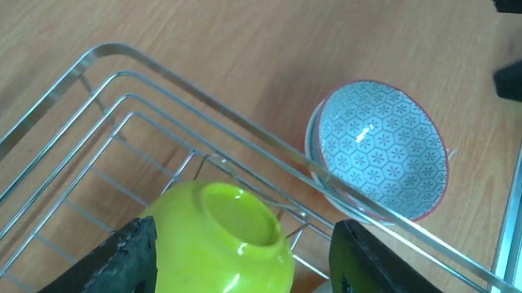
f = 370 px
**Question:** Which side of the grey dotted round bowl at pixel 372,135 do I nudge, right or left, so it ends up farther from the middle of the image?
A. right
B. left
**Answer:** B

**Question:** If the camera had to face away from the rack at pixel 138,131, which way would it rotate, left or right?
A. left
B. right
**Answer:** B

